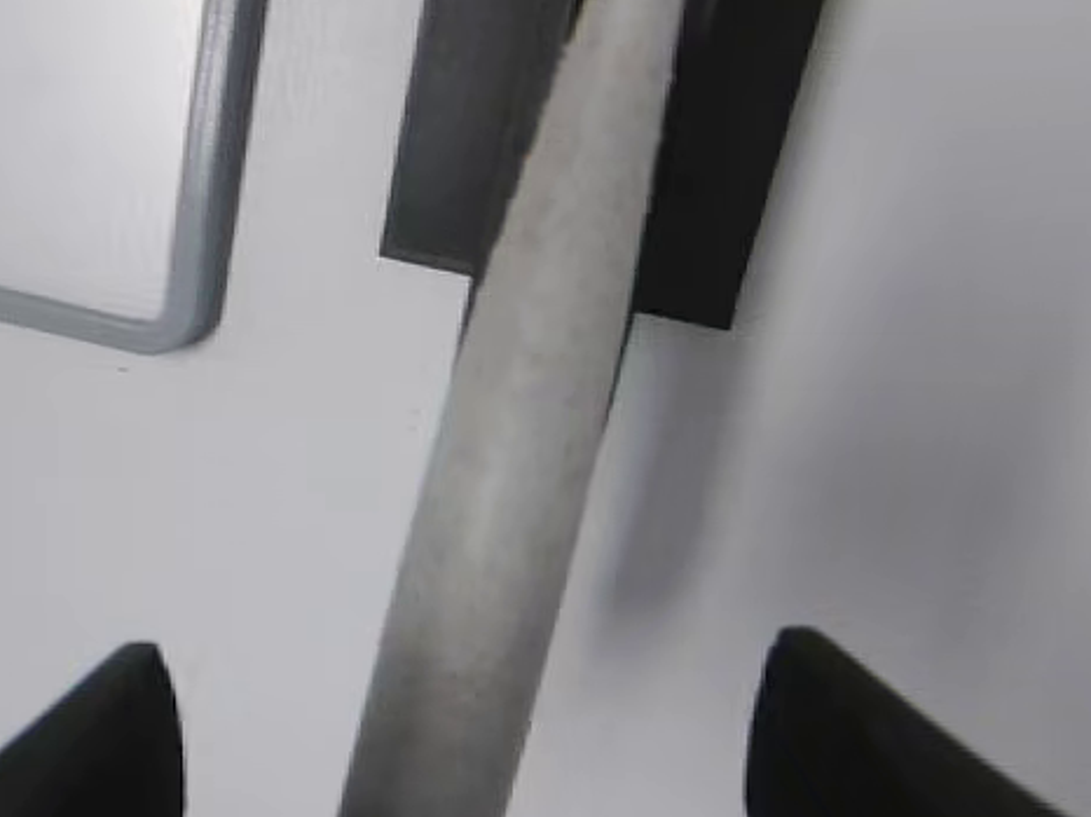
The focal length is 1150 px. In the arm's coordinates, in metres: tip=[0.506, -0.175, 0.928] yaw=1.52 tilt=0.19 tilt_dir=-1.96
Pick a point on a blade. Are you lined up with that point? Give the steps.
Blade: pixel (499, 513)
Spot straight below the gripper: (468, 731)
Error right in the picture ≈ 0.002 m
Error up in the picture ≈ 0.024 m
Picture right, in the arm's axes = (cos(yaw), sin(yaw)) = (cos(1.52), sin(1.52)) = (0.051, 0.999)
Picture up, in the arm's axes = (-sin(yaw), cos(yaw)) = (-0.999, 0.051)
Move = error right × picture right + error up × picture up = 0.002 × (0.051, 0.999) + 0.024 × (-0.999, 0.051) = (-0.024, 0.003) m
Target = tip + move = (0.506, -0.175) + (-0.024, 0.003) = (0.482, -0.172) m
Length of the move = √((-0.024)² + 0.003²) = 0.024 m
Lined up (within 0.02 m)? 0.024 ≥ 0.02, so no
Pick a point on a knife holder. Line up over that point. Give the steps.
Knife holder: pixel (736, 160)
Spot straight below the gripper: (468, 731)
Error right in the picture ≈ 0.032 m
Error up in the picture ≈ 0.047 m
Picture right, in the arm's axes = (cos(yaw), sin(yaw)) = (cos(1.52), sin(1.52)) = (0.051, 0.999)
Picture up, in the arm's axes = (-sin(yaw), cos(yaw)) = (-0.999, 0.051)
Move = error right × picture right + error up × picture up = 0.032 × (0.051, 0.999) + 0.047 × (-0.999, 0.051) = (-0.045, 0.034) m
Target = tip + move = (0.506, -0.175) + (-0.045, 0.034) = (0.461, -0.141) m
Length of the move = √((-0.045)² + 0.034²) = 0.056 m
Lined up before moving (within 0.02 m)? 0.056 ≥ 0.02, so no
